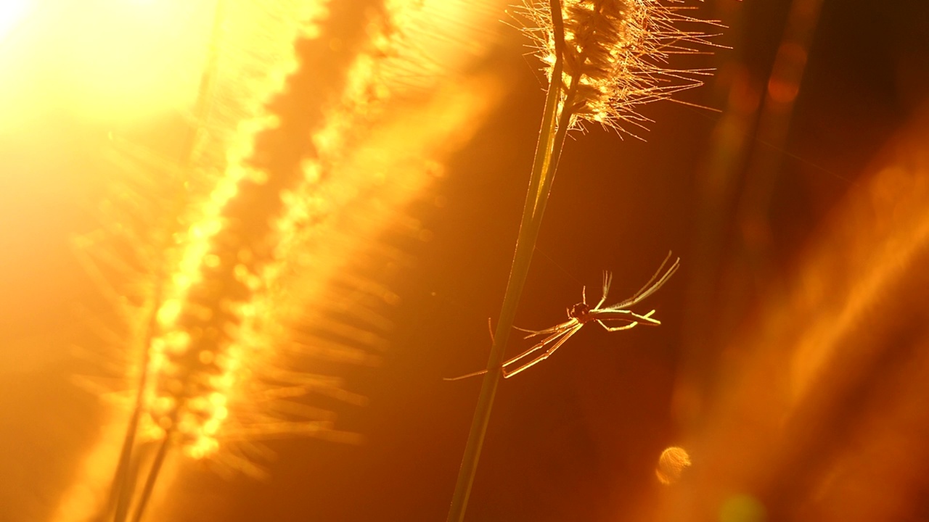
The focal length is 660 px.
Operator: distance from camera to the spider at (586, 317)? (Unit: mm) Just the number.
Robot: 81
Operator: Whats the length of the spider at (586, 317)
(Unit: mm) Just the number.
Robot: 33
